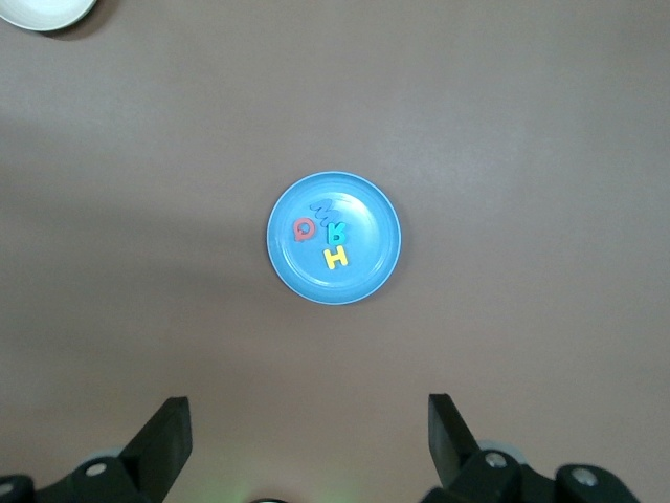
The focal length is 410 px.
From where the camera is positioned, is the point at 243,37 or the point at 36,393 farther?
the point at 36,393

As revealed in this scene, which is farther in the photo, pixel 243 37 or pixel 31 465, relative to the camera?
pixel 31 465

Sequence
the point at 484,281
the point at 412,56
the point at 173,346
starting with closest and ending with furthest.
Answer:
the point at 412,56, the point at 484,281, the point at 173,346

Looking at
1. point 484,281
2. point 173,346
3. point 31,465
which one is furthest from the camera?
point 31,465

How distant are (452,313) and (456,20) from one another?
426 millimetres

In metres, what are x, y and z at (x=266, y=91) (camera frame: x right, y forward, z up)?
(-0.104, 0.594, 0.237)

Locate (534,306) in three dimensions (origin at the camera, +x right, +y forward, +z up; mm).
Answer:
(302, 618, -82)

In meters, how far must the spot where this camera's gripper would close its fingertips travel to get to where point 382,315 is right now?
0.478

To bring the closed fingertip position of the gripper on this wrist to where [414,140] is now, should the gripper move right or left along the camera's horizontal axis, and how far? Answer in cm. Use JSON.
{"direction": "right", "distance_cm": 12.3}

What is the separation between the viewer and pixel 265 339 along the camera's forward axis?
650mm

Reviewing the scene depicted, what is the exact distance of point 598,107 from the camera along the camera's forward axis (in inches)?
22.49

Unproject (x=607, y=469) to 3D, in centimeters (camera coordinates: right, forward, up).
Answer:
(43.8, 65.1, -35.1)

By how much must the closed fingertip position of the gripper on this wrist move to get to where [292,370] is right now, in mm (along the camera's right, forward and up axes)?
(-62, 491, -130)

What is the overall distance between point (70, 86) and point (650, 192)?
87.6cm

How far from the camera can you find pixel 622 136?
1.886 ft

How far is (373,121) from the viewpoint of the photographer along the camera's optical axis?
591mm

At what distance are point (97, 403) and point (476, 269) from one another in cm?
66.5

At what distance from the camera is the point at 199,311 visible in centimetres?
65.0

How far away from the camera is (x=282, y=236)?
0.613 metres

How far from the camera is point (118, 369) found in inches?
26.48

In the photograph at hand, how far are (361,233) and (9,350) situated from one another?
2.050ft

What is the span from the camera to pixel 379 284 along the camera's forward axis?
1.985 feet

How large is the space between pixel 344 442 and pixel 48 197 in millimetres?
620

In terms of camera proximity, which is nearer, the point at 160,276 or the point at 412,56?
the point at 412,56

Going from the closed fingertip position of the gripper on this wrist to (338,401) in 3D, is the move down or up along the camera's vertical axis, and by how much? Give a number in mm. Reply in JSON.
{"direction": "down", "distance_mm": 182}

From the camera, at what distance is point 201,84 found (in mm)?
597
